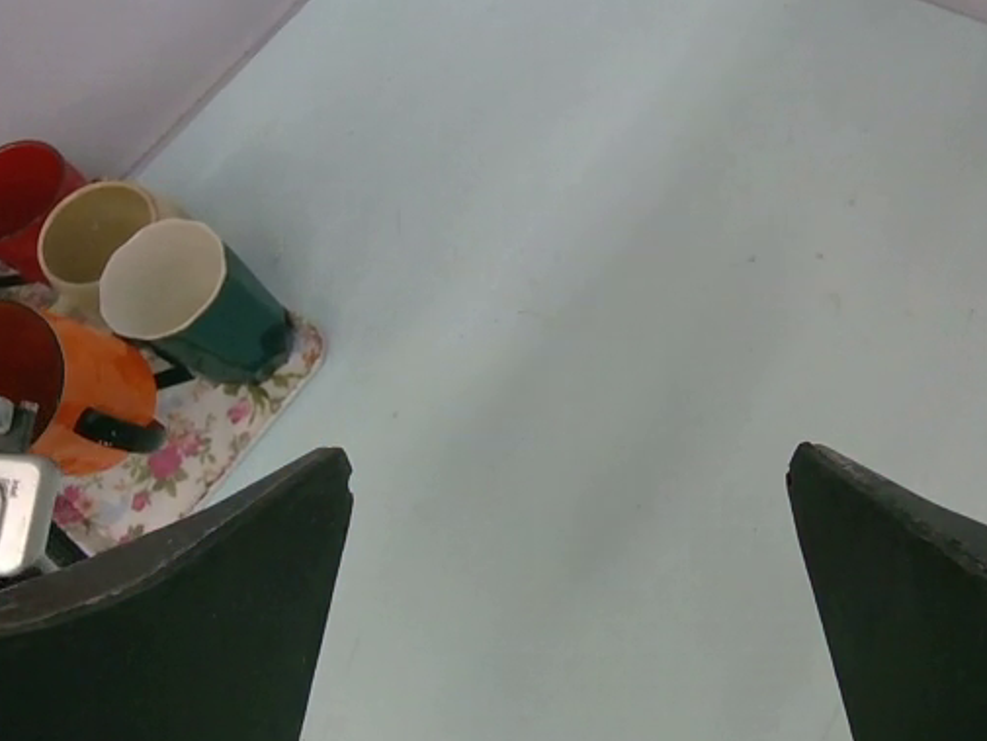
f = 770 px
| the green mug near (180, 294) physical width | 77 millimeters. |
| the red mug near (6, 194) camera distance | 570 millimeters. |
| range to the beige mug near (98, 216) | 539 millimeters. |
